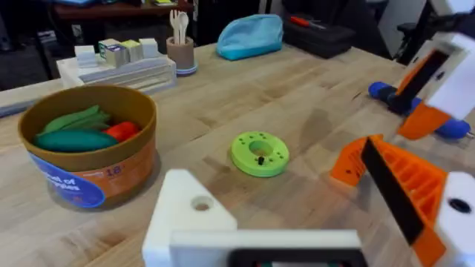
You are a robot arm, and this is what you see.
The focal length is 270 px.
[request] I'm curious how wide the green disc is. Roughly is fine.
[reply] 9 cm
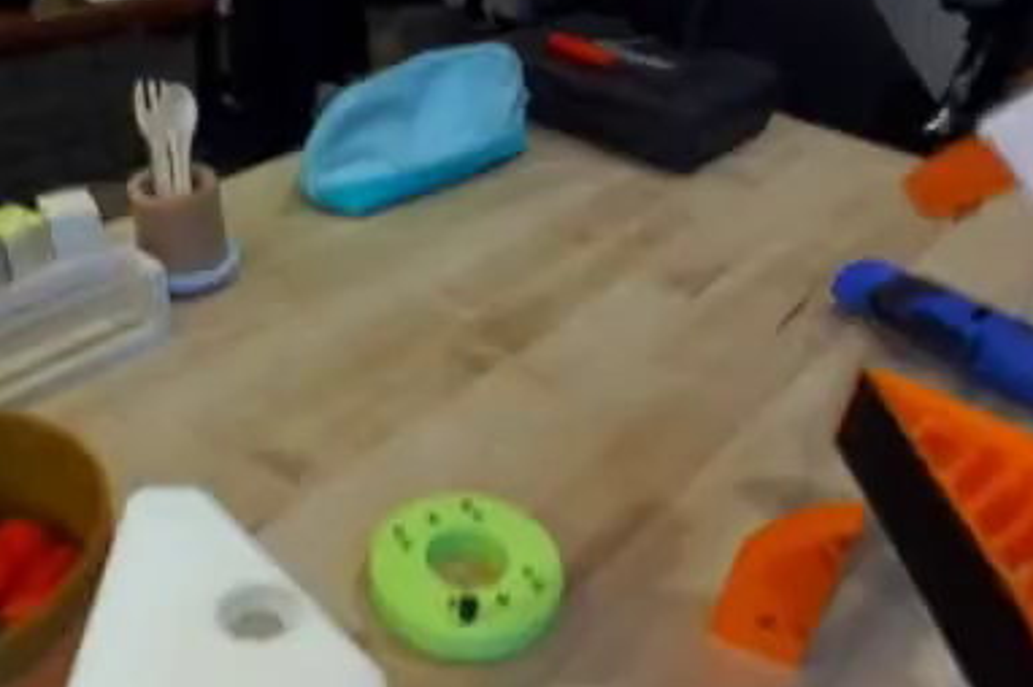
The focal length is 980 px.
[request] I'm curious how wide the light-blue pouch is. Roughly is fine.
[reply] 10 cm
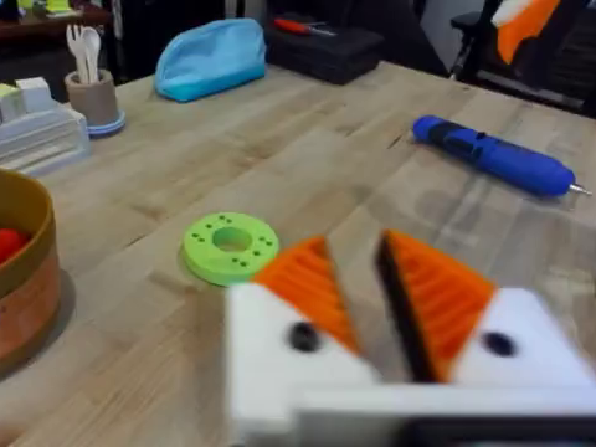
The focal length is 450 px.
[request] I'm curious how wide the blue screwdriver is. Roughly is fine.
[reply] 4 cm
